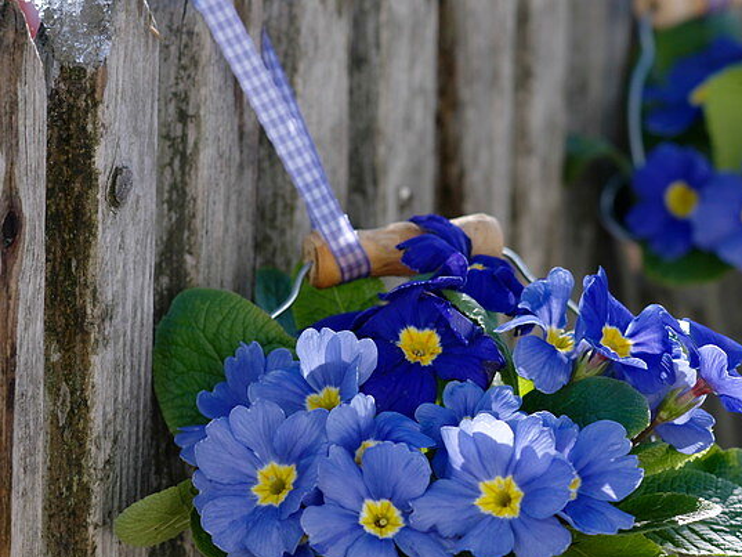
- Please determine how far apart the blue checked ribbon at x=227, y=36 and the wooden handle grip at x=390, y=250 are. (in metres)
- 0.092 meters
- Can u tell how long the wooden handle grip at x=390, y=250 is
(in metres)
- 0.069 meters
